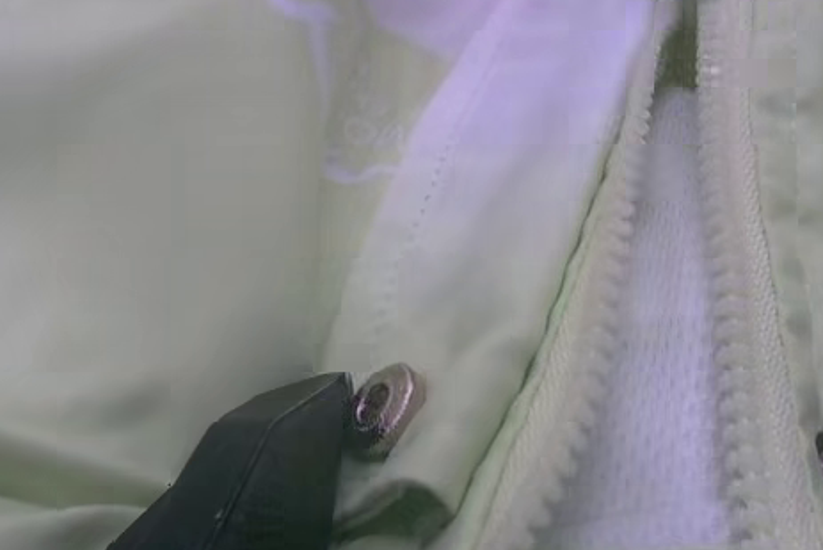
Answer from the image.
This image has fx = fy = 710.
Tell me the distance from the camera to the metal snap at (388, 401). Answer in millimeters. Number only. 88
Can you estimate how wide the metal snap at (388, 401) actually is? Answer in millimeters. Number only. 12
